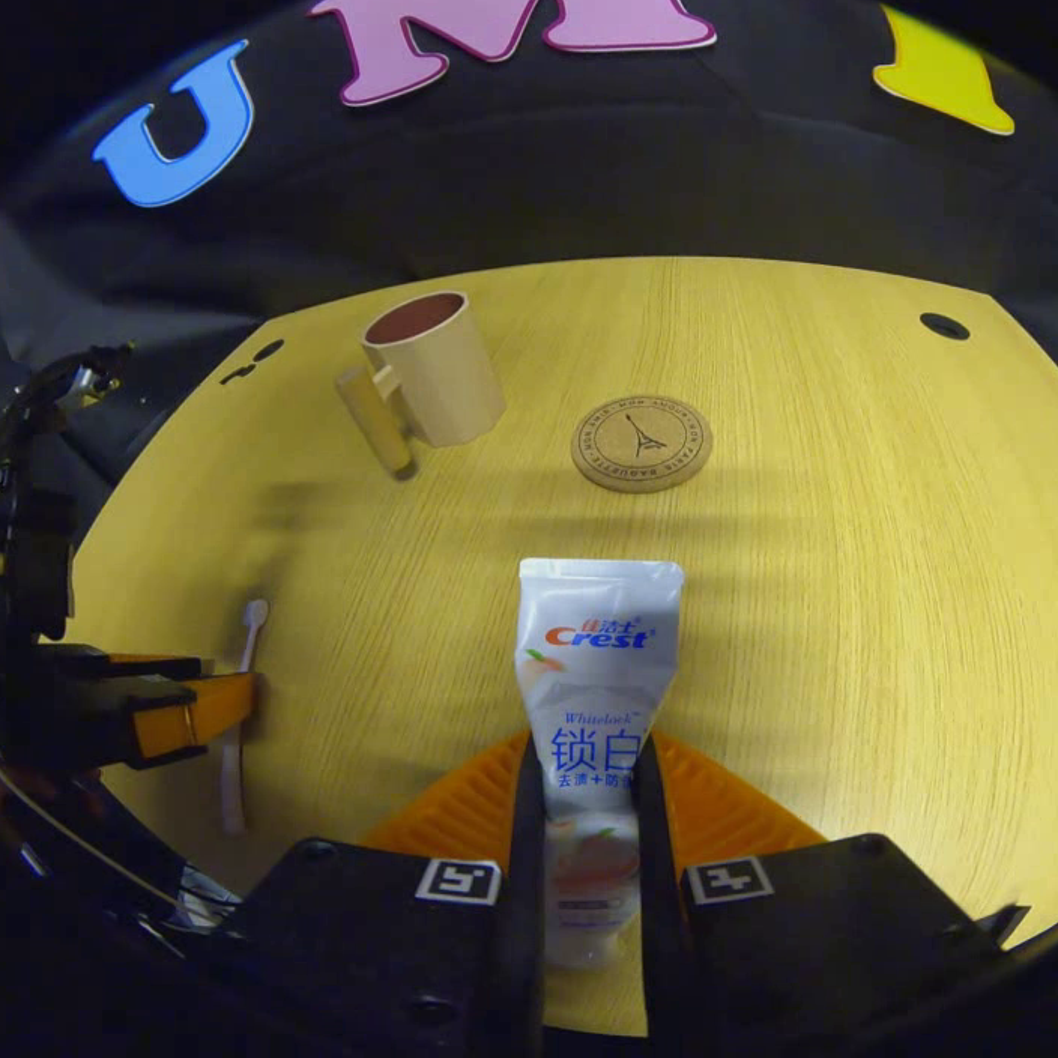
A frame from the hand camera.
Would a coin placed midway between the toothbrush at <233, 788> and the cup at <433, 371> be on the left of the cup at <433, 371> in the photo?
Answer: Yes.
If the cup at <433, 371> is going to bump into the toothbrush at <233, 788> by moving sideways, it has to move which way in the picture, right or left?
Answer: Left.
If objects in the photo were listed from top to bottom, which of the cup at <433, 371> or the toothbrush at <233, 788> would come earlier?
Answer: The cup.
